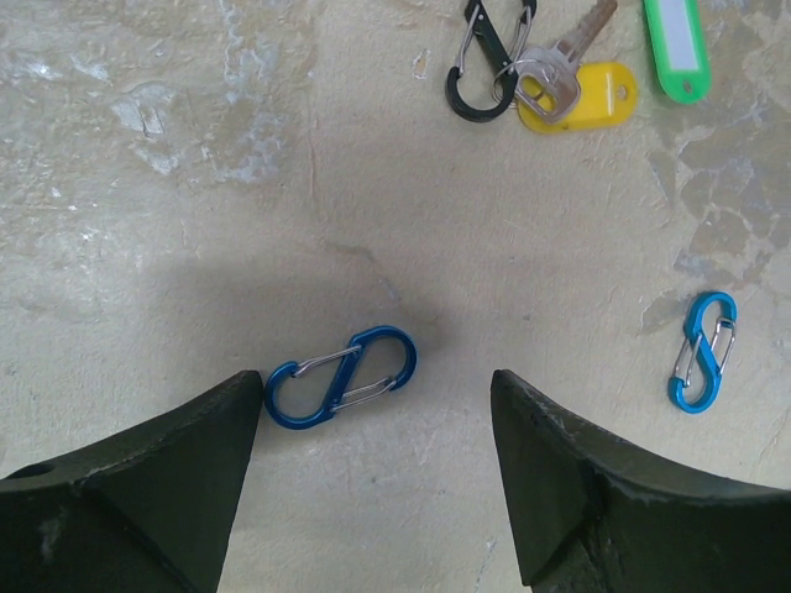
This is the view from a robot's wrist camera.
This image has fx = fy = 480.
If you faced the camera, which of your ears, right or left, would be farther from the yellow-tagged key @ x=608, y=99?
right
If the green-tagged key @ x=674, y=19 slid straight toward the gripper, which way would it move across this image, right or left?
left
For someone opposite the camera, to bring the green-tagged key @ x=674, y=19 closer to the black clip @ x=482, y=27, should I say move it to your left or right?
right
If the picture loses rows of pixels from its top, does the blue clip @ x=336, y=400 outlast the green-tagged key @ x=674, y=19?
yes
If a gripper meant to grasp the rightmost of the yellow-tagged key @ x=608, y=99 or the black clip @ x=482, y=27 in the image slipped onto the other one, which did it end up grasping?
the black clip
